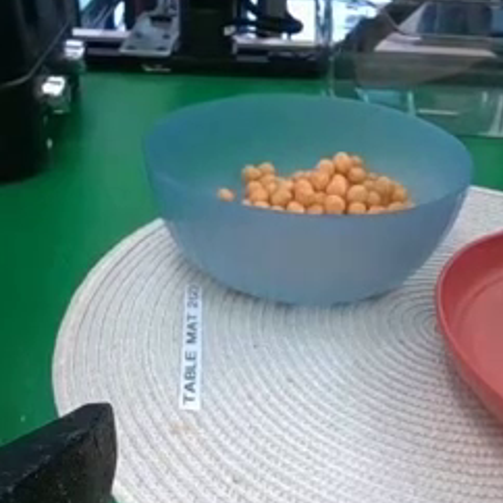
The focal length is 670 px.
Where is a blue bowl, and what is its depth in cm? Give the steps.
Pixel: (298, 258)
Opposite edges: (156, 200), (462, 200)
Apparent size = 462 - 156 = 306 px
Physical size: about 14.8 cm
Depth = focal length * physical size / apparent size = 670 * 14.8 / 306 = 32.4 cm
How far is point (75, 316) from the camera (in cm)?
33.2
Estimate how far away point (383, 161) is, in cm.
42.1
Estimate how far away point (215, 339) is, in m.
0.325
